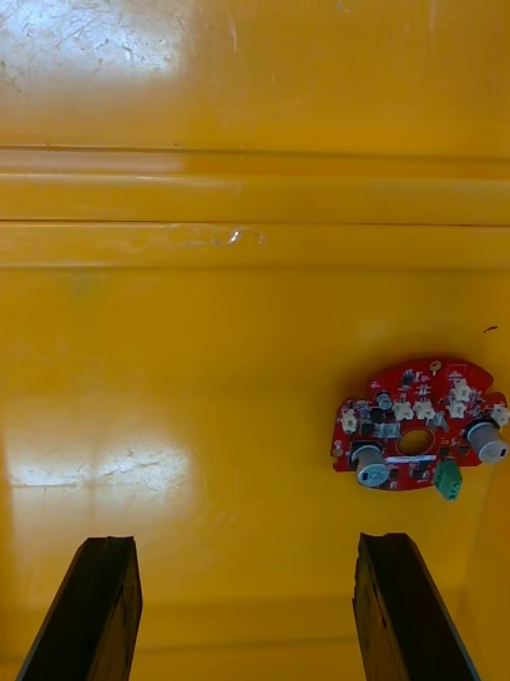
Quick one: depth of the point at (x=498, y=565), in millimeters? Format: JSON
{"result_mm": 291}
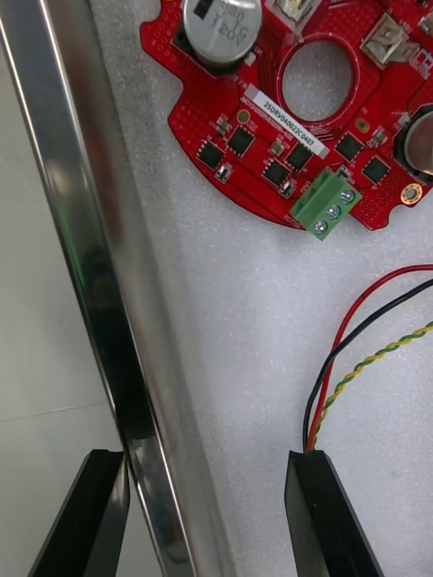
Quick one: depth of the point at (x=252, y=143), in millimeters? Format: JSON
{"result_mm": 97}
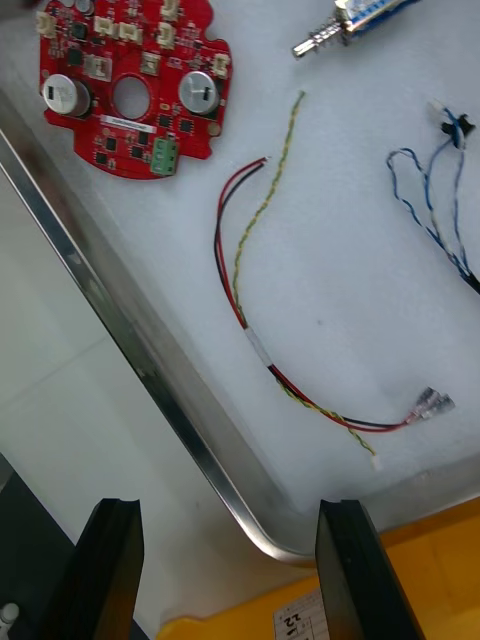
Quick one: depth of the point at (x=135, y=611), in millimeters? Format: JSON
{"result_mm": 282}
